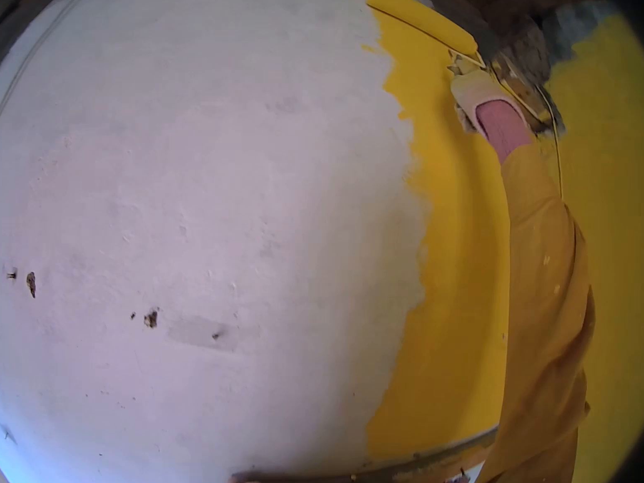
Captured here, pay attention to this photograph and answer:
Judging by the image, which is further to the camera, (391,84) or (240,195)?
(391,84)

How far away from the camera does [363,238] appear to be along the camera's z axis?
0.28 meters

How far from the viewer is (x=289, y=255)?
253 mm

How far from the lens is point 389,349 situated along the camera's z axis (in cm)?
27.7

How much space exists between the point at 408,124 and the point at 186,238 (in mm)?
309

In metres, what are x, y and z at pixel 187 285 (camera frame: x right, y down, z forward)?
(-0.130, 0.043, 0.223)

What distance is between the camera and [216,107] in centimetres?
24.1

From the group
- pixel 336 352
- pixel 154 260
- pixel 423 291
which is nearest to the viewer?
pixel 154 260

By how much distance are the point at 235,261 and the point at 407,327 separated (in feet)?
0.69

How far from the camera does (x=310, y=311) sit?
0.26m

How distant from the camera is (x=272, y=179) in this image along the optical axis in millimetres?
255

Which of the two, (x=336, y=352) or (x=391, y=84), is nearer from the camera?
(x=336, y=352)

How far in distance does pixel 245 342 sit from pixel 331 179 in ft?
0.64

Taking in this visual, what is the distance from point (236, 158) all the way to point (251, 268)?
0.374 feet

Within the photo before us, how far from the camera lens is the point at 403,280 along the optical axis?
0.29 metres

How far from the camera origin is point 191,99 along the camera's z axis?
0.759 ft

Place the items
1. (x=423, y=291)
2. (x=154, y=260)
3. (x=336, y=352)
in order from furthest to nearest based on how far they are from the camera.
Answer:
1. (x=423, y=291)
2. (x=336, y=352)
3. (x=154, y=260)

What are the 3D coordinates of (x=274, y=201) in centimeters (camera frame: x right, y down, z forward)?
(-4.8, -4.1, 25.4)

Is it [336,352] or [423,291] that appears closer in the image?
[336,352]

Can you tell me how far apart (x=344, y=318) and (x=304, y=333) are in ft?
0.15

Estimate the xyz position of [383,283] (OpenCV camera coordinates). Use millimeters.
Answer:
(70, 47, 281)

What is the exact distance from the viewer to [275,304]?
0.25 m

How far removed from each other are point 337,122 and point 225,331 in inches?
10.38
